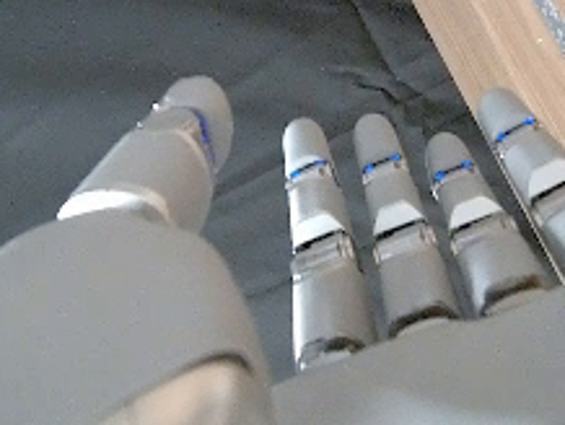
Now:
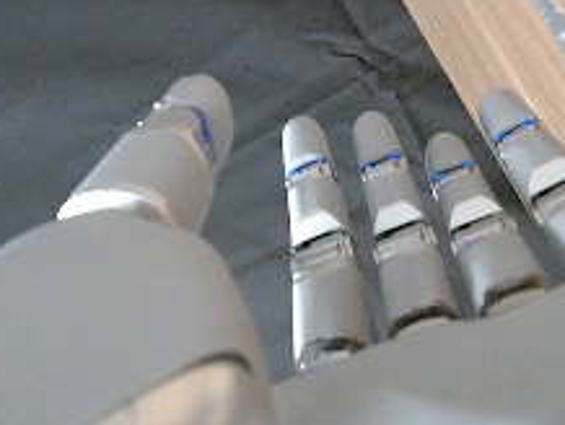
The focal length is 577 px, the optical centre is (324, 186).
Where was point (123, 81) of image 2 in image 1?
[148, 99]
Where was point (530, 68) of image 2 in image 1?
out of view
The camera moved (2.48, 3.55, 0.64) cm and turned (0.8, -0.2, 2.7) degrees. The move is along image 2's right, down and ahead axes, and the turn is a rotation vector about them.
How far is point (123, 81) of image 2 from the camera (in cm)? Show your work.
Match in image 1: (148, 99)
Lens distortion: small, but non-square pixels can throw off triangulation
Depth ≈ 62.7 cm
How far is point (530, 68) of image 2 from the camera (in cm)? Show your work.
Match in image 1: out of view, so can't triangulate
Depth ≈ 32.7 cm
